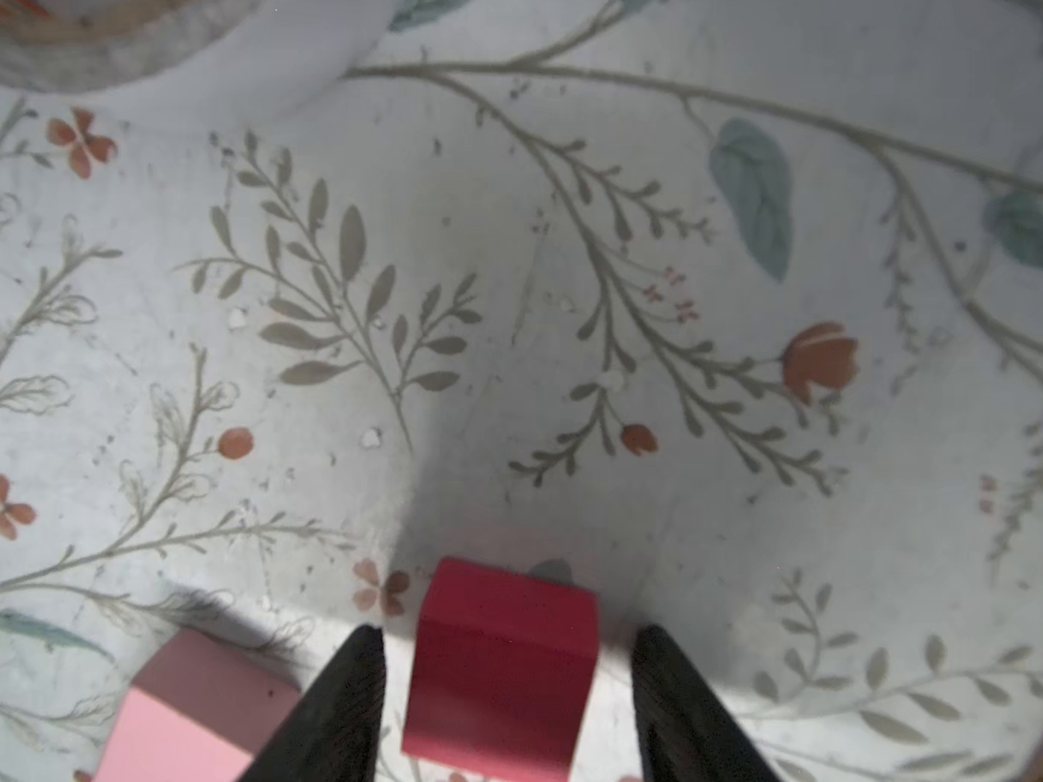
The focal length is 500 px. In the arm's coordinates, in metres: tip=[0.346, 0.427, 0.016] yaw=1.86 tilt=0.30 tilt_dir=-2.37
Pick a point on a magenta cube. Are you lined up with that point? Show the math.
Magenta cube: pixel (501, 675)
Spot straight below the gripper: (505, 653)
Error right in the picture ≈ 0.001 m
Error up in the picture ≈ 0.005 m (measured parallel to the ground, though from here the point appears below the landing spot)
Picture right, in the arm's axes = (cos(yaw), sin(yaw)) = (cos(1.86), sin(1.86)) = (-0.285, 0.958)
Picture up, in the arm's axes = (-sin(yaw), cos(yaw)) = (-0.958, -0.285)
Move = error right × picture right + error up × picture up = 0.001 × (-0.285, 0.958) + 0.005 × (-0.958, -0.285) = (-0.005, 0.000) m
Goal = tip + move = (0.346, 0.427) + (-0.005, 0.000) = (0.341, 0.427) m
Length of the move = √((-0.005)² + 0.000²) = 0.005 m
Lined up (within 0.02 m)? 0.005 < 0.02, so yes
